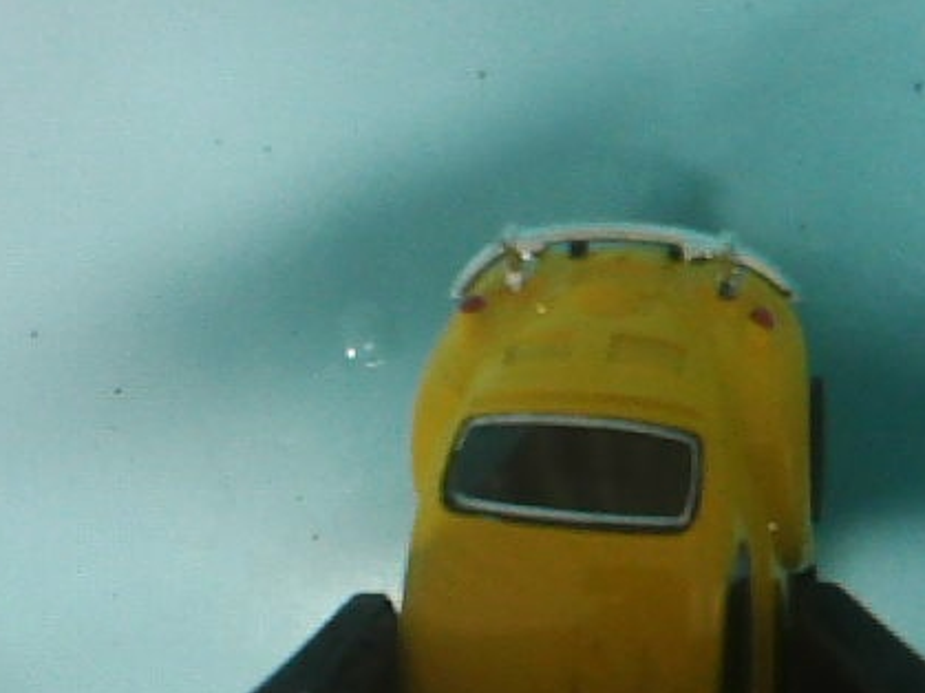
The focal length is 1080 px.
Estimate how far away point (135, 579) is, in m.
0.172
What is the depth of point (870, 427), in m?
0.159
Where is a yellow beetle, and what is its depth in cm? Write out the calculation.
Location: (612, 422)
Endpoints: (405, 601), (785, 609)
Span in the image = sqrt((785 - 405)^2 + (609 - 601)^2) = 380 px
Real span: about 4.1 cm
Depth = focal length * real span / span in the image = 1080 * 4.1 / 380 = 11.7 cm
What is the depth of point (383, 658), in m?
0.107
